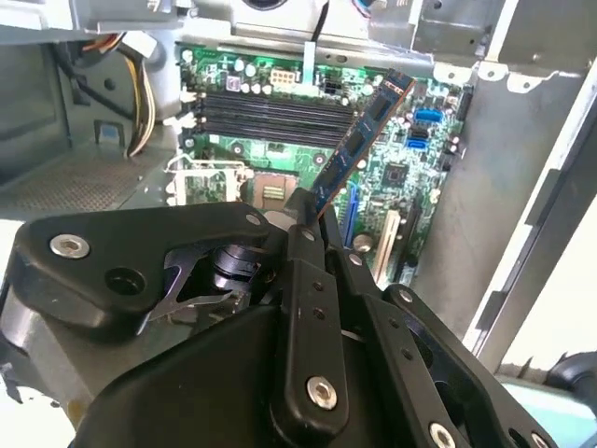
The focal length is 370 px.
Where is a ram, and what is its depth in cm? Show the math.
Location: (359, 140)
Opposite edges: (316, 204), (403, 74)
Span in the image = √((403 - 316)² + (204 - 74)²) = 156 px
True span ≈ 5.9 cm
Depth = focal length · true span / span in the image = 370 · 5.9 / 156 = 14.0 cm
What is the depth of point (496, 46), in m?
0.169
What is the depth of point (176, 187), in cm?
32.5
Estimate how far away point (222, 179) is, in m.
0.349
